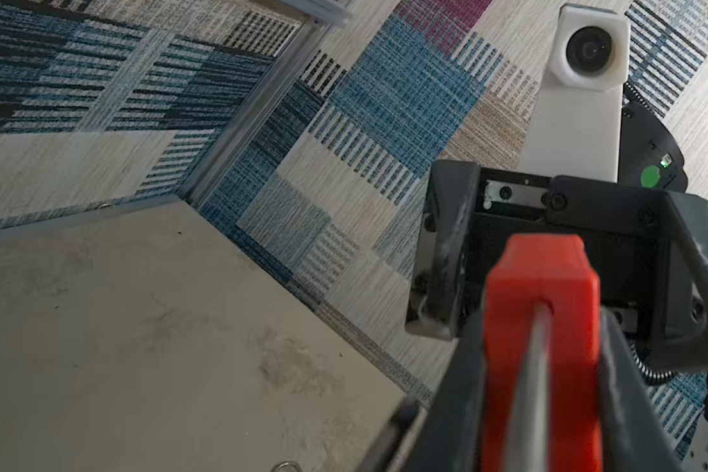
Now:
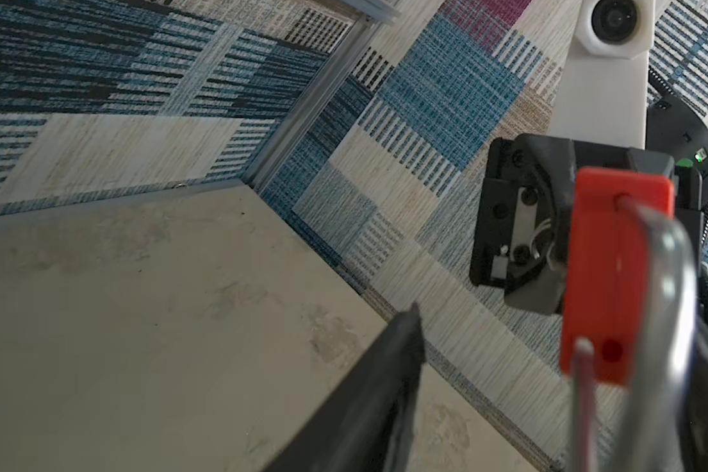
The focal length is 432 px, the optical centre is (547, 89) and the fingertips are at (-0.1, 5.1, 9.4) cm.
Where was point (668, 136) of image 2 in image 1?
[634, 145]
